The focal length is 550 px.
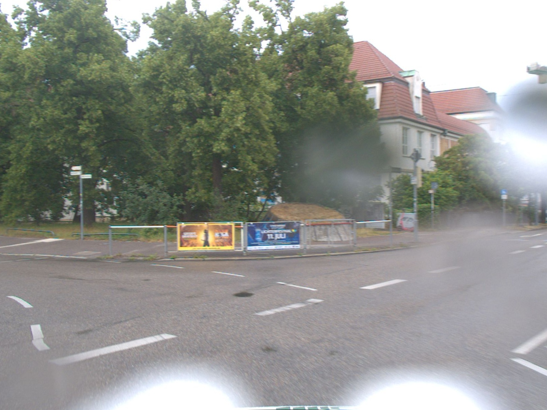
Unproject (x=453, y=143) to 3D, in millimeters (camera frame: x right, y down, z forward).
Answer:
(20146, -6589, 61110)

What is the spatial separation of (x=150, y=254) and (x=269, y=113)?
11.1 meters

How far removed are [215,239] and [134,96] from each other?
1249 centimetres

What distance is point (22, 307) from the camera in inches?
344

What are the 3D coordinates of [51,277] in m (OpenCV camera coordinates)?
(-5.04, 1.57, 12.70)

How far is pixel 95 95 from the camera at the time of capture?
26.5 metres

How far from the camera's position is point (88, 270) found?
14203 millimetres

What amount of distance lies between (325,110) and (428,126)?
26273 millimetres

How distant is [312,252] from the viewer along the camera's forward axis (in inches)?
734

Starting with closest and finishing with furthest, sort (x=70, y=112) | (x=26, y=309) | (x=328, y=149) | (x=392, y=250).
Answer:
(x=26, y=309)
(x=392, y=250)
(x=70, y=112)
(x=328, y=149)

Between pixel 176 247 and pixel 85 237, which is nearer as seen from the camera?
pixel 176 247

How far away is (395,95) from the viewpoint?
48.2 m

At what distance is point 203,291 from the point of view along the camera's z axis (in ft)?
33.2

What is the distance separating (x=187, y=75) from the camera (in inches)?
911

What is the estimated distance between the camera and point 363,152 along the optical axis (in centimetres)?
2960

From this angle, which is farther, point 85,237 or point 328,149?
point 328,149

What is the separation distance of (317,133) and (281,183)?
3.51 meters

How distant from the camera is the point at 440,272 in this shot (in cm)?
1205

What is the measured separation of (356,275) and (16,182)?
22.0 metres

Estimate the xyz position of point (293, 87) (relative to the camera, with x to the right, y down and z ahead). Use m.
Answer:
(1.11, -6.32, 31.07)

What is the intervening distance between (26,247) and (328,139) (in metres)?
15.9

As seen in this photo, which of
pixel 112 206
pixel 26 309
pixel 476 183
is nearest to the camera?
pixel 26 309

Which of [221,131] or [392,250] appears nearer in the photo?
[392,250]
